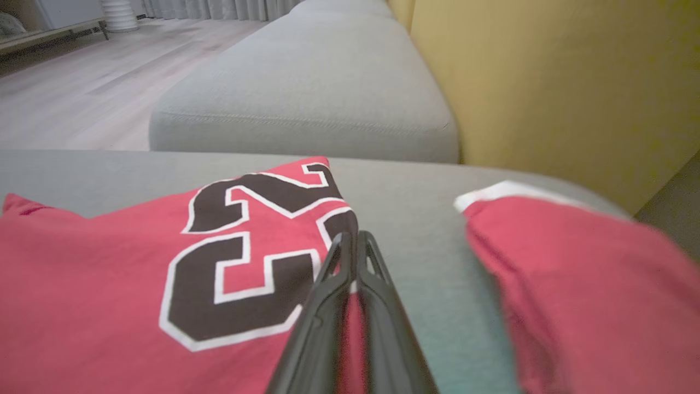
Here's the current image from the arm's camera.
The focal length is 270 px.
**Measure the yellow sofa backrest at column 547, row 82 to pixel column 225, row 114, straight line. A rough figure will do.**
The straight-line distance between the yellow sofa backrest at column 547, row 82 and pixel column 225, row 114 is 46 cm.

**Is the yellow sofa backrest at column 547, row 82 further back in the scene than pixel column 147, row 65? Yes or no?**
No

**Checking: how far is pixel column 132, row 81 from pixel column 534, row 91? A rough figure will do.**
A string stretched from pixel column 132, row 81 to pixel column 534, row 91 would measure 191 cm.

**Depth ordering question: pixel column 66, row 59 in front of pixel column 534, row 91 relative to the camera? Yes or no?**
No

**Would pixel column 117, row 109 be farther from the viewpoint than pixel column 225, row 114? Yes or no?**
Yes

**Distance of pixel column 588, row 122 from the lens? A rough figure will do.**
The depth at pixel column 588, row 122 is 34 cm.

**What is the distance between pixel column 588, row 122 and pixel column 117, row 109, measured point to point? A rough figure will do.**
The distance separating pixel column 588, row 122 and pixel column 117, row 109 is roughly 165 cm.

